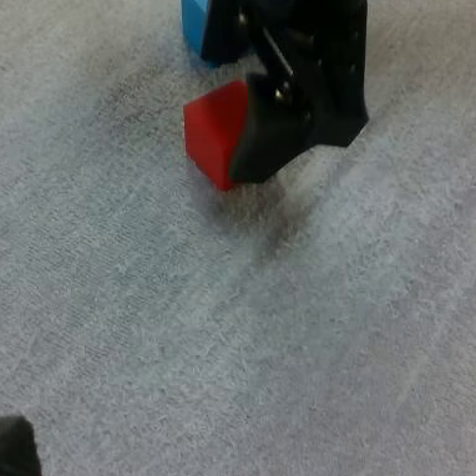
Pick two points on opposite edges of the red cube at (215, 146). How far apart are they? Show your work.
True span ≈ 5.2 cm
Opposite edges: (215, 90), (215, 186)
Span in pixels = 186 − 90 = 96 px
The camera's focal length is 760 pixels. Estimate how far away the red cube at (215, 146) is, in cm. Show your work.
Distance from the camera = focal length × true span ÷ span in pixels = 760 × 5.2 ÷ 96 = 41.2 cm
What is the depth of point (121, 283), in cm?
39.7
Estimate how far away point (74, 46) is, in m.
0.49
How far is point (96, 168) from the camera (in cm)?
43.9
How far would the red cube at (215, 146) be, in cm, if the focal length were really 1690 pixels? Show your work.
Distance from the camera = focal length × true span ÷ span in pixels = 1690 × 5.2 ÷ 96 = 91.5 cm
